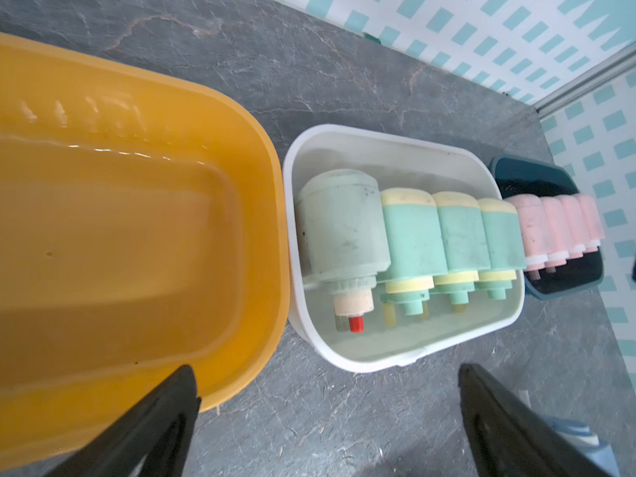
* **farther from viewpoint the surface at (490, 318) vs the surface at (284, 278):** the surface at (490, 318)
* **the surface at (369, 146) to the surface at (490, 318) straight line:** 18.5 centimetres
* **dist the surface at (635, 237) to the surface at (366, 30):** 64.1 centimetres
